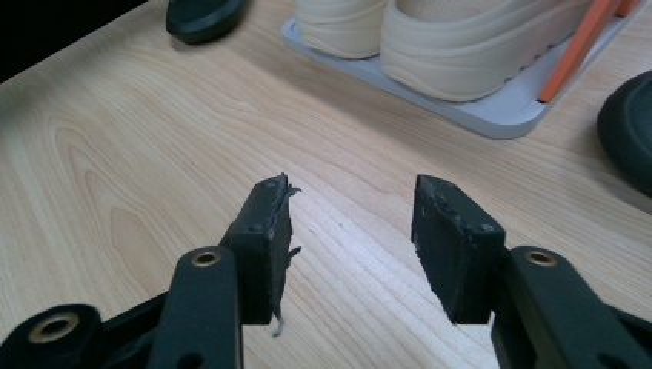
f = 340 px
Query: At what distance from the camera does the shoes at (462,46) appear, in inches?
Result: That's 7.3 inches.
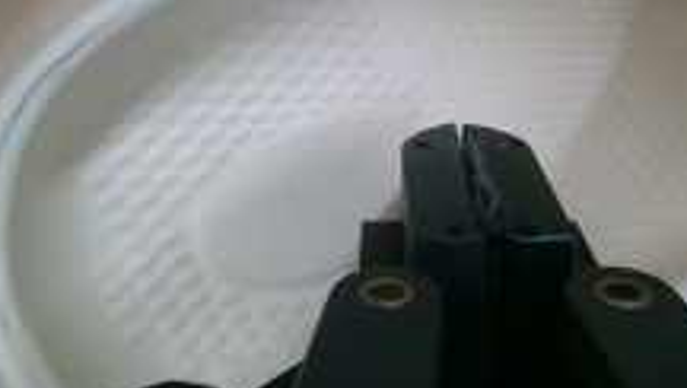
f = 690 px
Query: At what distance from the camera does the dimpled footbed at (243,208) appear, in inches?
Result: That's 5.0 inches.
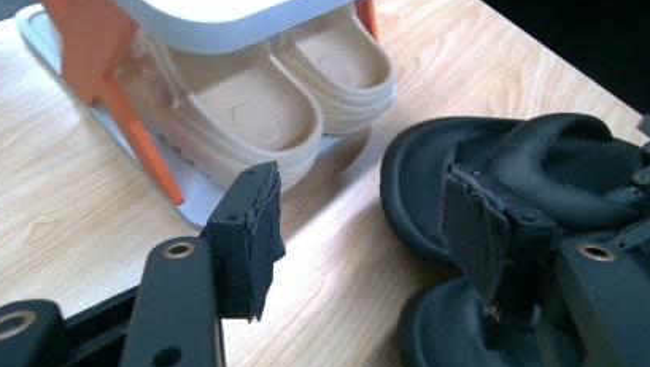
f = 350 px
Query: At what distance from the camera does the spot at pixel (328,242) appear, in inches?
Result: That's 10.4 inches.
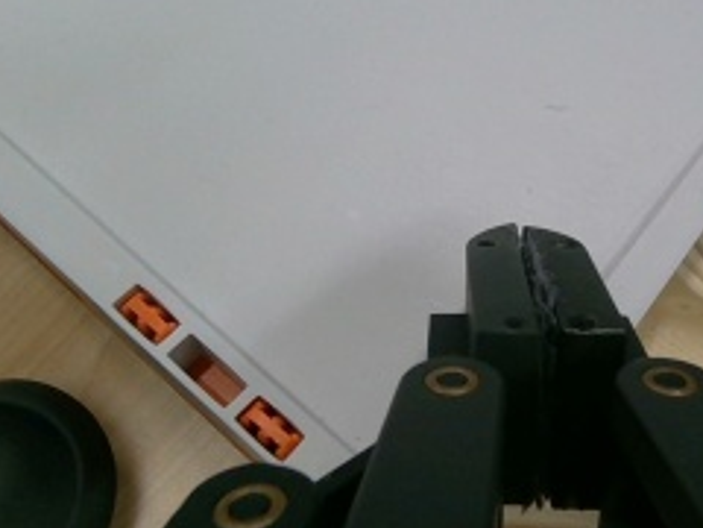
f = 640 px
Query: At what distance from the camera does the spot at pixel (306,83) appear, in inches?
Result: That's 5.0 inches.
